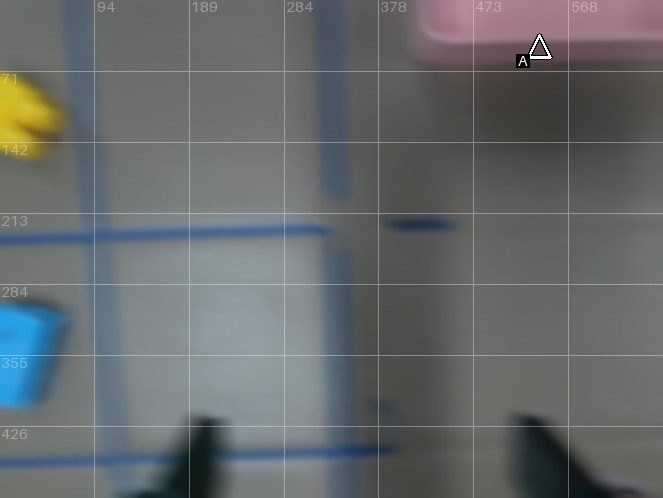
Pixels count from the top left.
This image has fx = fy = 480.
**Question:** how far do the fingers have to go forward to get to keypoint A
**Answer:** The approach-axis offset between the TCP and keypoint A is 255 mm.

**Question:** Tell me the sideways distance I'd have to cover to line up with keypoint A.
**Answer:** Measured left/right from the fingertips, keypoint A sits 152 mm right.

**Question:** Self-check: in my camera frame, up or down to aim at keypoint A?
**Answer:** In this camera frame, the fingers aim at keypoint A once they move up.

